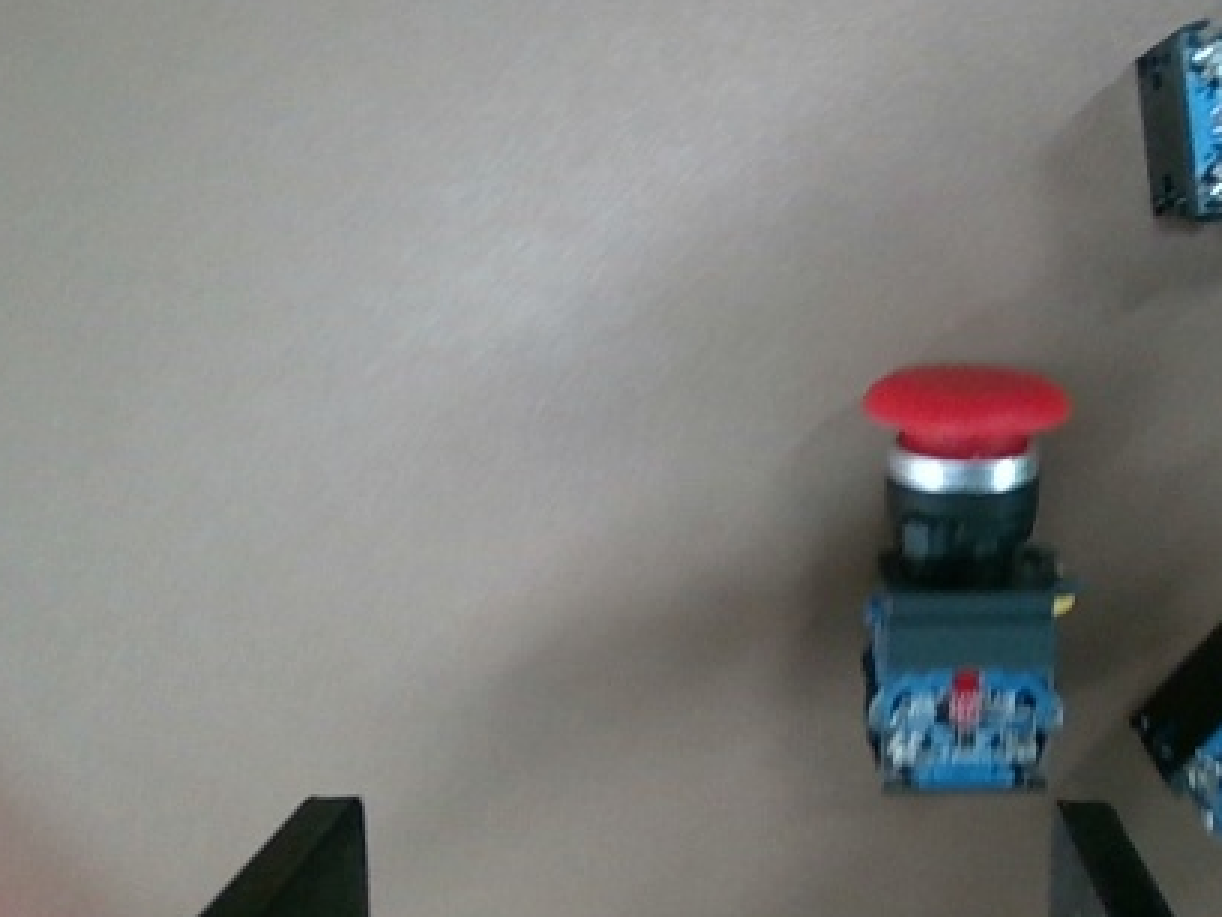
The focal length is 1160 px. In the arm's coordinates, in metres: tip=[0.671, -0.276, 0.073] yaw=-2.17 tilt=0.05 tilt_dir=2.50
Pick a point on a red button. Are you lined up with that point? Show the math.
Red button: at (959, 412)
Spot straight below the gripper: (736, 630)
Gap right in the image ≈ 0.043 m
Gap up in the image ≈ 0.051 m
Image right, in the arm's axes = (cos(yaw), sin(yaw)) = (cos(-2.17), sin(-2.17)) = (-0.564, -0.826)
Image up, in the arm's axes = (-sin(yaw), cos(yaw)) = (0.826, -0.564)
Move = gap right × image right + gap up × image up = 0.043 × (-0.564, -0.826) + 0.051 × (0.826, -0.564) = (0.018, -0.064) m
New position = tip + move = (0.671, -0.276) + (0.018, -0.064) = (0.689, -0.340) m
Length of the move = √(0.018² + (-0.064)²) = 0.066 m
Lined up (within 0.02 m)? 0.066 ≥ 0.02, so no
